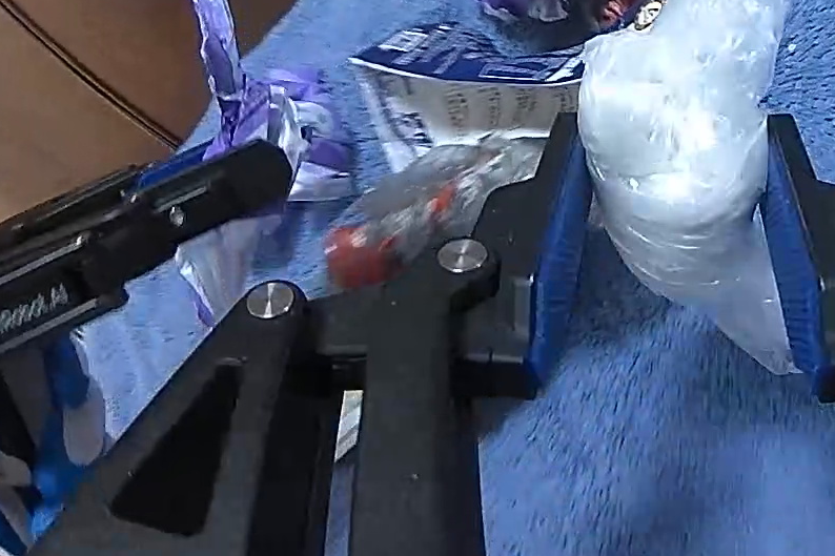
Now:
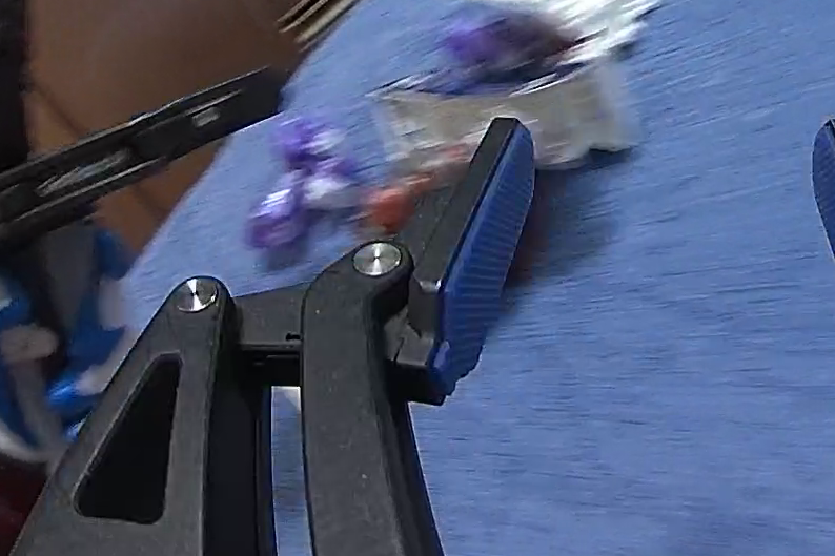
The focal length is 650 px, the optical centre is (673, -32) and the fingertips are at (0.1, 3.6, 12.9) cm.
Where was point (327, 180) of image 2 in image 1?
[309, 168]
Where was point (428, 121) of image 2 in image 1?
[421, 104]
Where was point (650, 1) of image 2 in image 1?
out of view
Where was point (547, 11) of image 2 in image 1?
out of view
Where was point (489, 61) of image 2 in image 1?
[521, 7]
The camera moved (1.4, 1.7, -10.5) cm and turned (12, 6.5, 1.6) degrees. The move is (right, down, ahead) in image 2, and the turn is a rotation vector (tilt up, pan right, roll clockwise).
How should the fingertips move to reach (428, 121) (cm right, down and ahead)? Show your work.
Same point in image 1: (421, 104)
Lens distortion: significant, but it mostly cancels in the depth
Without the rotation = (421, 104) rotated by (-12, -6.5, -1.6) degrees = (315, 277)
Parallax in y = 277 - 121 = 156 px
Pixels from centre = 277 - (-32) = 309 px
Depth = (focal length * move down - pixels from centre * move ahead) / parallax = (650 * 1.7 - 309 * (-10.5)) / 156 = (1105 - (-3244.5)) / 156 = 4349.5 / 156 = 27.9 cm
Right of the camera ≈ -11.3 cm
Down from the camera ≈ 7.0 cm
Offset = (right, down, depth) - fingertips = (-11.3, 7.0, 27.9) - (0.1, 3.6, 12.9) = (-11.4, 3.4, 15.0) cm
Would the fingertips close on that exact spot? no
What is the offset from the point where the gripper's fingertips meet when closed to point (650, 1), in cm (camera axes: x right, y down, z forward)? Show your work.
Same point in image 1: out of view, so can't triangulate
Depth ≈ 38.1 cm
Right of the camera = (x - centre x) * depth / focal length = (650 - 673) * 38.1 / 650 = -1.3 cm
Down from the camera = (y - centre y) * depth / focal length = (1 - (-32)) * 38.1 / 650 = 1.9 cm
Offset = (right, down, depth) - fingertips = (-1.3, 1.9, 38.1) - (0.1, 3.6, 12.9) = (-1.4, -1.7, 25.2) cm
Would the fingertips close on that exact spot? no
